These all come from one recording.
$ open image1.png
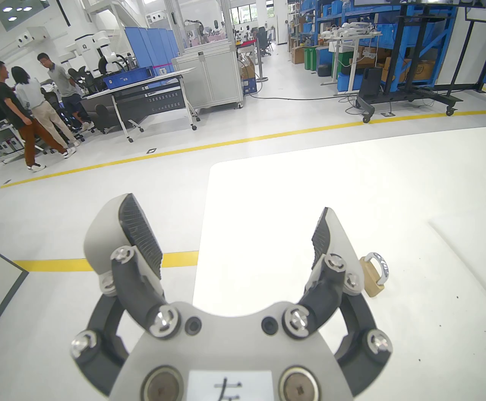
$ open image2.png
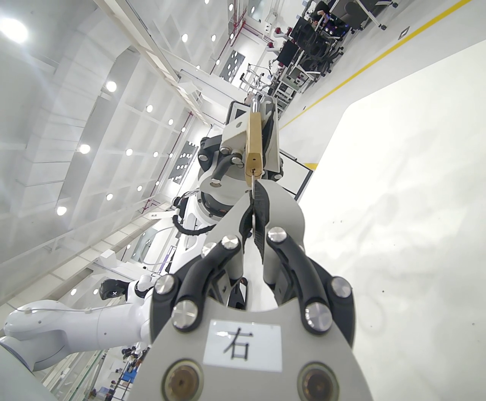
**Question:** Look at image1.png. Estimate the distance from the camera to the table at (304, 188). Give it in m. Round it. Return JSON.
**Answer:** {"result_m": 0.4}

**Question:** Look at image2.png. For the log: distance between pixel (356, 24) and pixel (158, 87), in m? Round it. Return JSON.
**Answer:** {"result_m": 4.5}

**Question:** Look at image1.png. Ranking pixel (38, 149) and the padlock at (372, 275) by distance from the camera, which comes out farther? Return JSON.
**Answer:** {"result": "pixel (38, 149)"}

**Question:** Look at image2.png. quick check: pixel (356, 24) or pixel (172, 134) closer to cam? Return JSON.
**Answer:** {"result": "pixel (356, 24)"}

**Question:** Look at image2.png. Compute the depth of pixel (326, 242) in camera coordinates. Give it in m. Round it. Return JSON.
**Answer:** {"result_m": 0.4}

